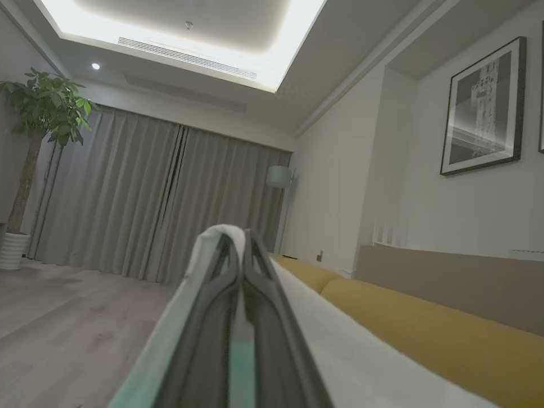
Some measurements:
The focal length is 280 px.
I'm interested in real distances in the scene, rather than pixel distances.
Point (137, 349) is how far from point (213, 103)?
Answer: 284 cm
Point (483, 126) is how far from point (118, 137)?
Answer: 343 cm
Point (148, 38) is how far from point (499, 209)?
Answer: 297 cm
